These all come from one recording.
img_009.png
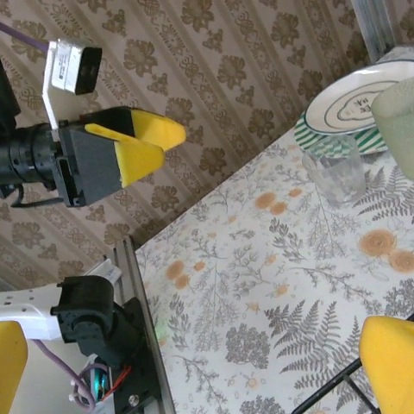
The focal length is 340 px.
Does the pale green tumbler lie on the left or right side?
right
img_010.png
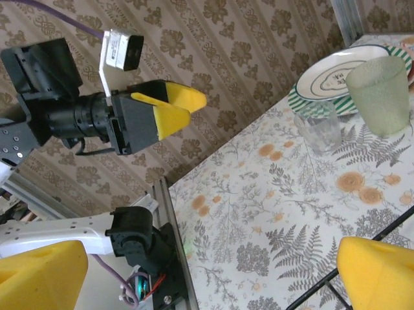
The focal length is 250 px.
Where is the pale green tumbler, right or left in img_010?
right
